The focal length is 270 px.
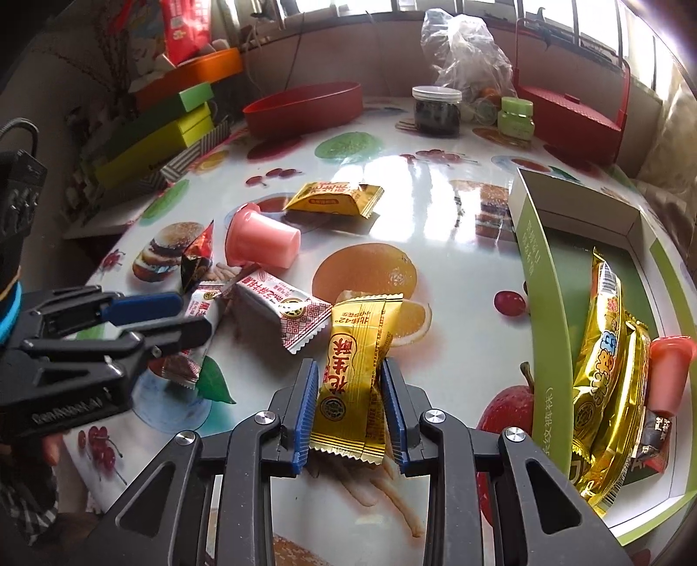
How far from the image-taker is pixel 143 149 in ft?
1.149

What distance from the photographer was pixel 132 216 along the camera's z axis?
13.15 inches

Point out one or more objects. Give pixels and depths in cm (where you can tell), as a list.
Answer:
- pink jelly cup (666, 374)
- green-and-white box (538, 278): 12.4 cm
- plastic bag (466, 47)
- dark jar (435, 111): 28.3 cm
- red basket (574, 113)
- green jar (515, 116): 24.9 cm

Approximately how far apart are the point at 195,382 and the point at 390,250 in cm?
15.1

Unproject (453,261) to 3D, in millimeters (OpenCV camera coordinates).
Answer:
(69, -22, 163)

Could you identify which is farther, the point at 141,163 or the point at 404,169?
the point at 141,163

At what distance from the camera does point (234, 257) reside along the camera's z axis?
16.7 cm

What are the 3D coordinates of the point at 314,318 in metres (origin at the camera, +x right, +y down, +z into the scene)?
(-0.017, 0.011, 0.136)

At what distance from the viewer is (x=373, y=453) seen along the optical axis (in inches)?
3.94

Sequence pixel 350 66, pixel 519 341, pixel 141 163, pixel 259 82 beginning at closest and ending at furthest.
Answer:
pixel 519 341
pixel 141 163
pixel 350 66
pixel 259 82

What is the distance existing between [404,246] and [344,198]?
5.9cm

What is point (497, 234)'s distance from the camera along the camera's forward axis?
172mm

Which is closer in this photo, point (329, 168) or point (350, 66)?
point (329, 168)

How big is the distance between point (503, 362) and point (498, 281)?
0.054 meters

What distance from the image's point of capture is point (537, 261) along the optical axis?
0.125 meters

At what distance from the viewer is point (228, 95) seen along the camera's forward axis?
0.491 metres

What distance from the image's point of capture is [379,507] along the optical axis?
90 millimetres

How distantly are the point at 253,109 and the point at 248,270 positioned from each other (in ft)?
1.394
